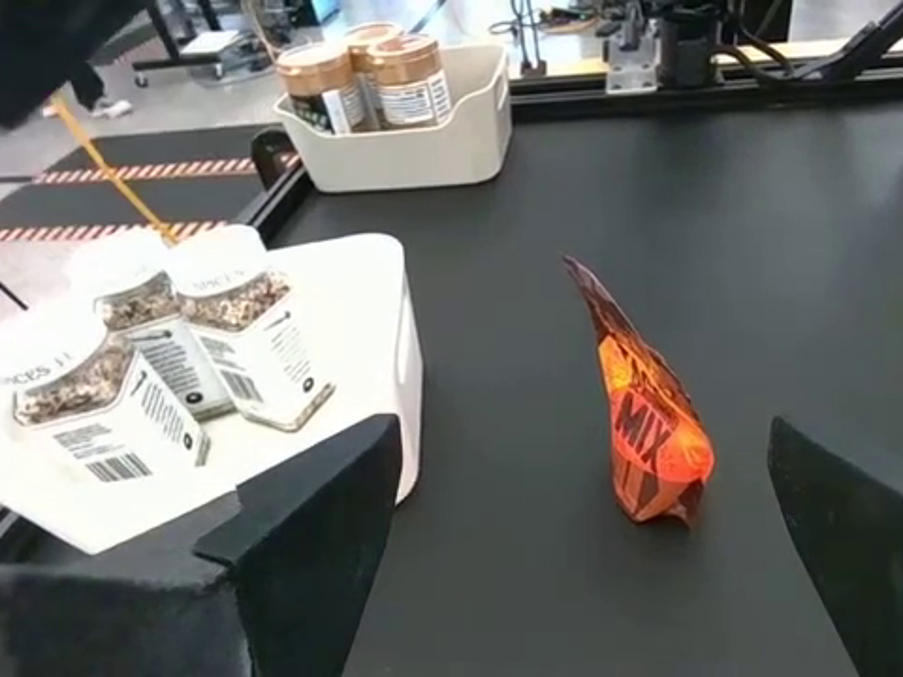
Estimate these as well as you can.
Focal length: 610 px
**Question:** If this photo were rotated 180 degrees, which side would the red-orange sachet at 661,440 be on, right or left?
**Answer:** left

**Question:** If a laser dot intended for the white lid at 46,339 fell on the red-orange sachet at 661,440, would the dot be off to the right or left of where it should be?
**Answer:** right

